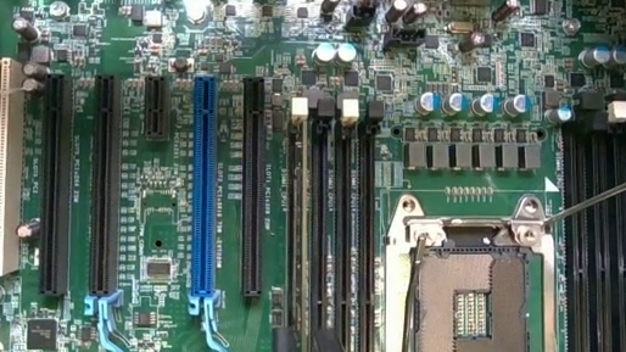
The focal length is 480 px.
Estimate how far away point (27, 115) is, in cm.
20.4
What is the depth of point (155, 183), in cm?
20.6
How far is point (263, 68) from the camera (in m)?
0.21
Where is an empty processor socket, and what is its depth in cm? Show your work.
Pixel: (475, 309)
Endpoints: (420, 316), (525, 316)
Span in pixels = 525 − 420 = 105 px
Real span ≈ 4.8 cm
Depth = focal length × real span ÷ span in pixels = 480 × 4.8 ÷ 105 = 21.9 cm
